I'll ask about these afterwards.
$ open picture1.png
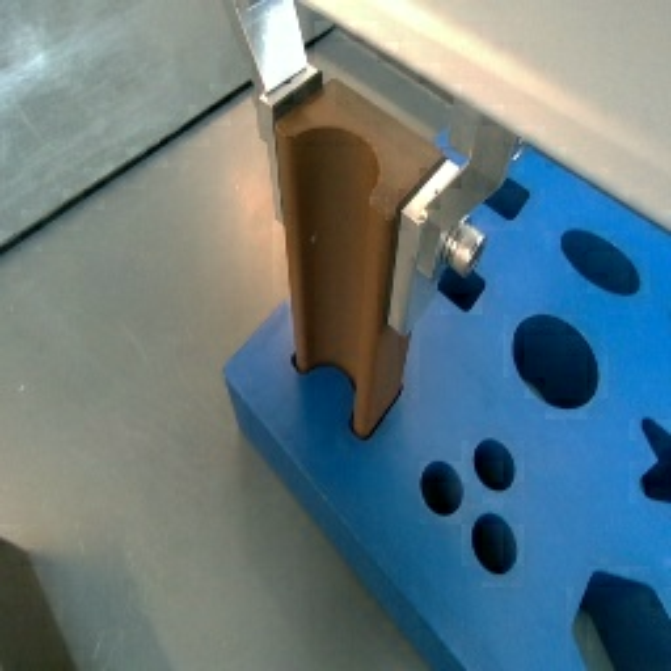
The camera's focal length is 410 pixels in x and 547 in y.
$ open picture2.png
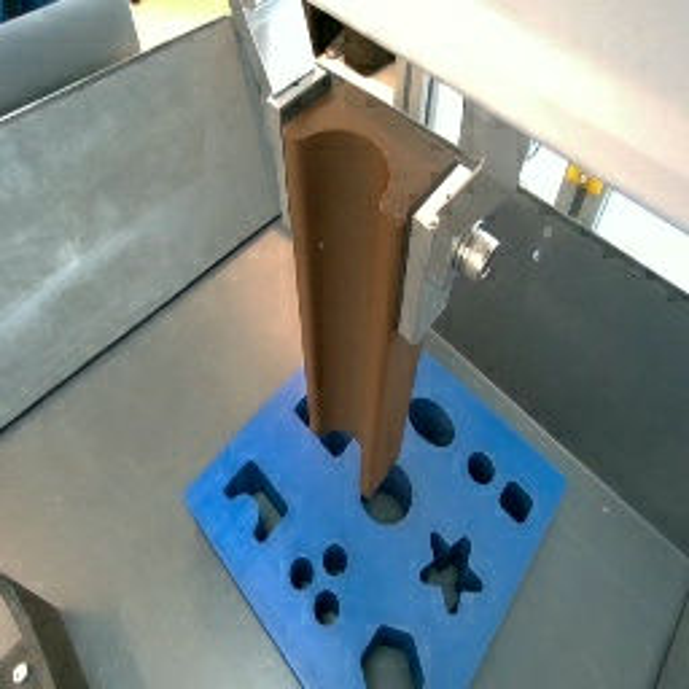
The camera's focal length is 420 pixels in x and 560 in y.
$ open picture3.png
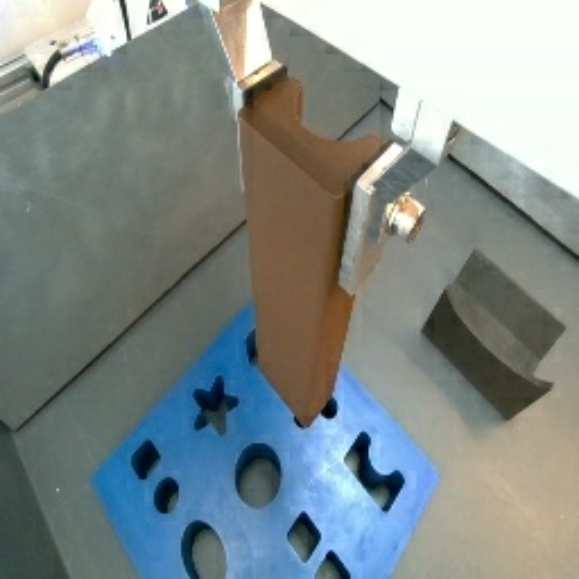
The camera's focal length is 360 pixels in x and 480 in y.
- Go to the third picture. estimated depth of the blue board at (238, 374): 36.0 centimetres
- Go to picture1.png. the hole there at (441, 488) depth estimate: 19.4 centimetres
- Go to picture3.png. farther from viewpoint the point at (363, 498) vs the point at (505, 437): the point at (505, 437)
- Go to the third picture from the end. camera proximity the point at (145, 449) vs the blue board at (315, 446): the blue board at (315, 446)
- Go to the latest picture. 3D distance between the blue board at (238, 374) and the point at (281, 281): 21.8 centimetres
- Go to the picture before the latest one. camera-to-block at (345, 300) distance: 16.2 centimetres
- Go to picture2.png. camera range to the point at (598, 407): 38.0 centimetres
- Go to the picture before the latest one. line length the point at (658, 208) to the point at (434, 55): 4.3 centimetres
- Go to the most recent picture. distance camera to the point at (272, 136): 12.3 centimetres
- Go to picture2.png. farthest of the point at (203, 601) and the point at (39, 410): the point at (39, 410)
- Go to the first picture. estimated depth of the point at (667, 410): 19.5 centimetres
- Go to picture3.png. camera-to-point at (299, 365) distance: 18.4 centimetres
